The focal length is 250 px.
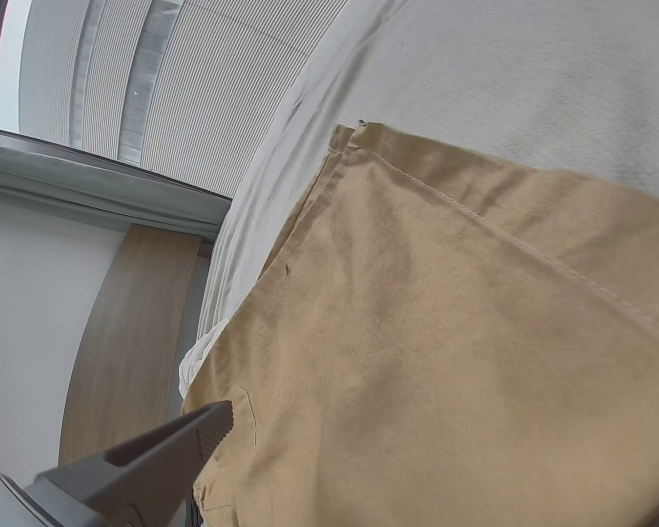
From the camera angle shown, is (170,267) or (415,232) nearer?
(415,232)

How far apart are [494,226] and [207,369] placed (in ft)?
0.987

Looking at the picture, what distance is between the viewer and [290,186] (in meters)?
0.303

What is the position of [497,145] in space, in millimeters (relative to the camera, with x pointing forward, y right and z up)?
(83, 65, 48)

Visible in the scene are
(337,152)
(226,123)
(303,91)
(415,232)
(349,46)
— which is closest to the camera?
(415,232)

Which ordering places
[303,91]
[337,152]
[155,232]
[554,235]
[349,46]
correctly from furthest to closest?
1. [155,232]
2. [303,91]
3. [349,46]
4. [337,152]
5. [554,235]

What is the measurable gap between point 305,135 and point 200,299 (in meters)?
1.076

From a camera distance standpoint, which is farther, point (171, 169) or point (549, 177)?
point (171, 169)

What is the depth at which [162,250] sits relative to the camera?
44.77 inches

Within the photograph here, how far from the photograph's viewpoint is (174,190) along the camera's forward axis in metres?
1.082

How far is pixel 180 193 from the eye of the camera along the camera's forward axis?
110.0 cm

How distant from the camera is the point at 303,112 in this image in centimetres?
38.8

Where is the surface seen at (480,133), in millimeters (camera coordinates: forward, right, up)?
(91, 63, 57)

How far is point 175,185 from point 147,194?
142 mm

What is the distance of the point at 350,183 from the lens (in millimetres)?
163

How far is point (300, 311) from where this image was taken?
0.572ft

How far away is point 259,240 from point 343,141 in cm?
22.7

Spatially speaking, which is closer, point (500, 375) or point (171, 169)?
point (500, 375)

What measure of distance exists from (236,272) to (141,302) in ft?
2.527

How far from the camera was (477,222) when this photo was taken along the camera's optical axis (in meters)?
0.084

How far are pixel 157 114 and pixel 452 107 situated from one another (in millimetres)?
1243

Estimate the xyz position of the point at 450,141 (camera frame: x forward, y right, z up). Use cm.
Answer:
(10.5, 5.6, 5.8)

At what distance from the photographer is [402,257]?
0.104 m
